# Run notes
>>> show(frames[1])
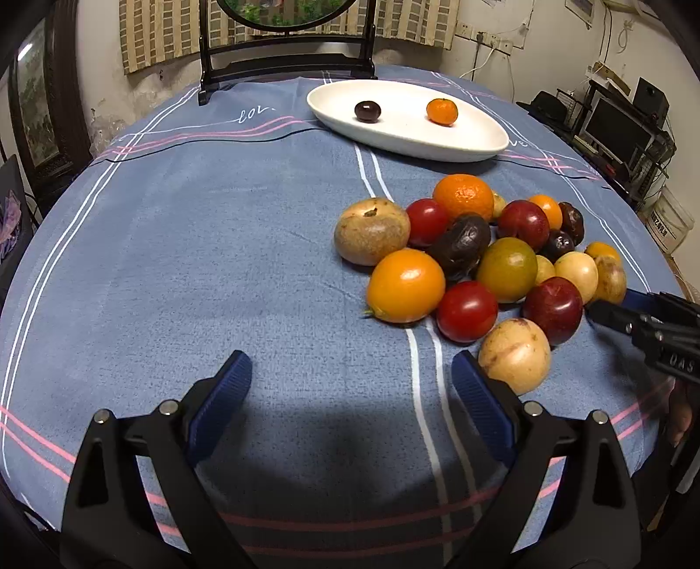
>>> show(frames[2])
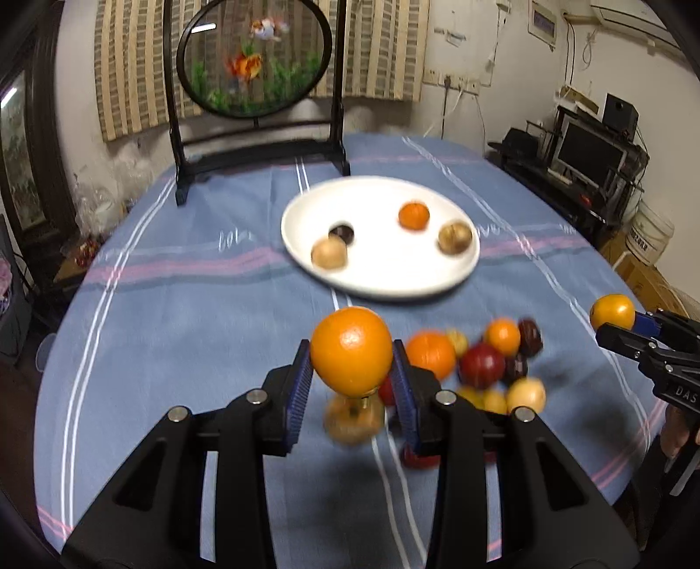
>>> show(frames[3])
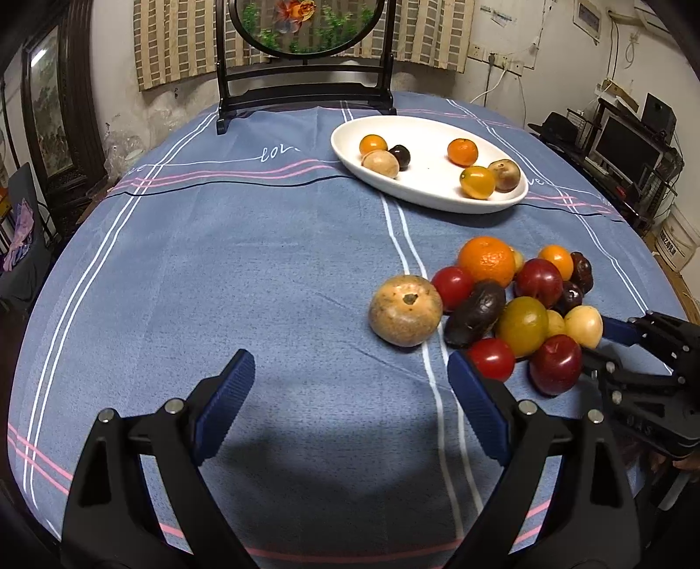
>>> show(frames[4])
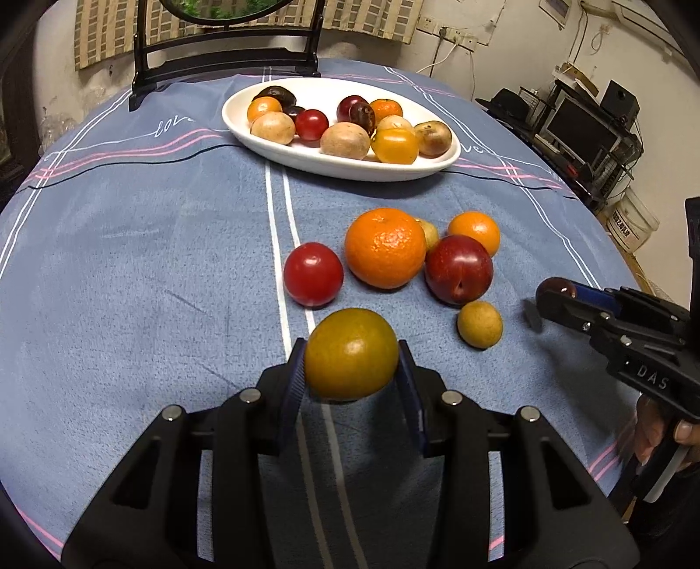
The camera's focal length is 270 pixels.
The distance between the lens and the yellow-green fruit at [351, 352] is 95mm.
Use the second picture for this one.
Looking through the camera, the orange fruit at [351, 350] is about 97mm away.
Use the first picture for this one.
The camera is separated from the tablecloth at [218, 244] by 160mm.
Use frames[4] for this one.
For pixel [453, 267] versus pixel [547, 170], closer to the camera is pixel [453, 267].
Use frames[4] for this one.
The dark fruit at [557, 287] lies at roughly 135mm from the camera.
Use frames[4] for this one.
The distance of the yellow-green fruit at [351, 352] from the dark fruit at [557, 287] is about 140mm.
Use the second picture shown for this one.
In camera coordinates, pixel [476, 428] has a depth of 57mm.
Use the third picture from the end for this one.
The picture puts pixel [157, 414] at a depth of 170mm.
